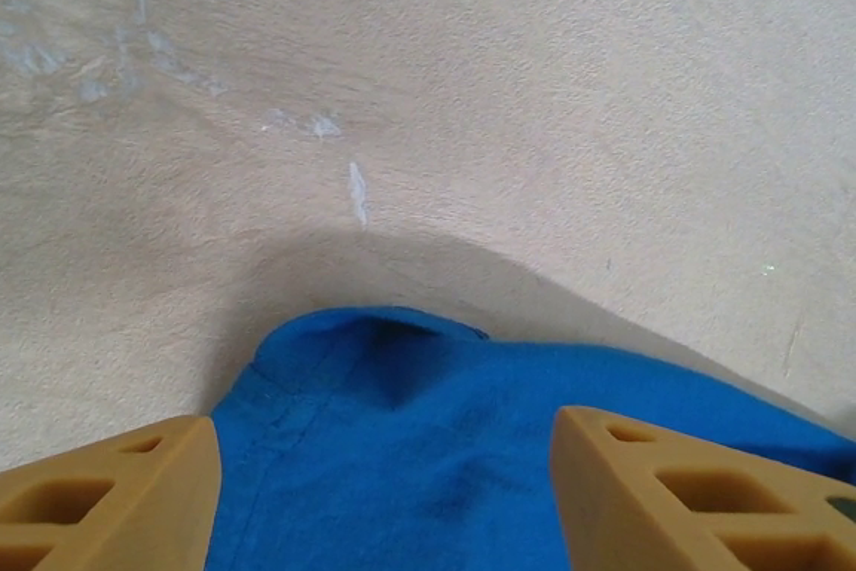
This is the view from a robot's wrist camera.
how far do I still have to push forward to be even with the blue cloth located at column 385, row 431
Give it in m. I'd say 0.033 m.
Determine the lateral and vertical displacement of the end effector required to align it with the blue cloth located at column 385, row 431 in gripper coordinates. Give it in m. Move the gripper 0.002 m right and 0.033 m down.
